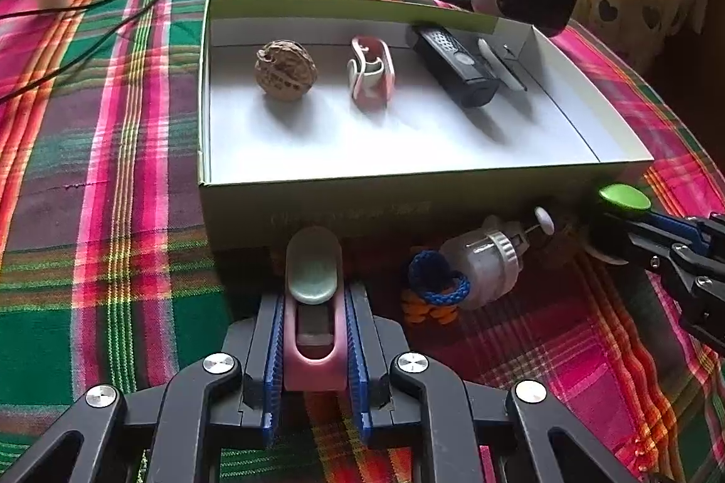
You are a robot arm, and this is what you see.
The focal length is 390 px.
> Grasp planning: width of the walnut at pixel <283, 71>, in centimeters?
About 2.9 cm across.
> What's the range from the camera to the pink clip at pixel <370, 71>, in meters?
About 0.206 m from the camera.
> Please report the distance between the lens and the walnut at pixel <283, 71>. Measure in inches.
Somewhere near 7.1 in.
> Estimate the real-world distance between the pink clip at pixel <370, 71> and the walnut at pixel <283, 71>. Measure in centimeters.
5.4 cm or so.
